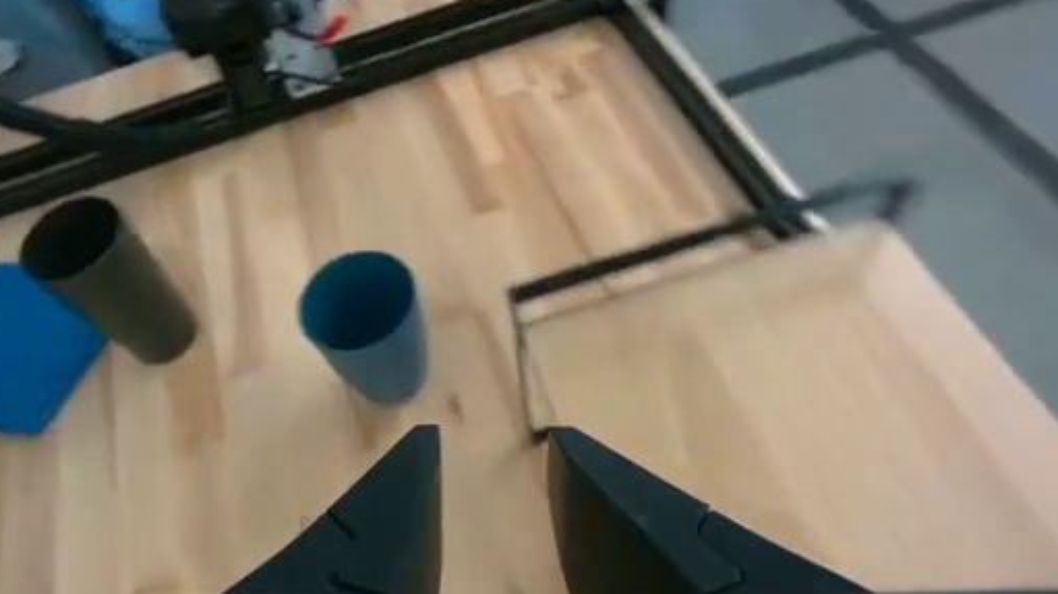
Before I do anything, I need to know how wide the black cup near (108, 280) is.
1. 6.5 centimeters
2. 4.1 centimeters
1
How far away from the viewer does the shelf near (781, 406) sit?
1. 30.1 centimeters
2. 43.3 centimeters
1
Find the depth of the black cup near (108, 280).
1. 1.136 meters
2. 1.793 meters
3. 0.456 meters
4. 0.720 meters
3
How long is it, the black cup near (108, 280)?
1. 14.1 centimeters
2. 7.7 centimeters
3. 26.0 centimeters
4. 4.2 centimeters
1
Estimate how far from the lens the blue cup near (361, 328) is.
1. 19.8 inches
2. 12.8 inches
1
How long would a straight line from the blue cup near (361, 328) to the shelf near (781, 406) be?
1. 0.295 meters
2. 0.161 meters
1
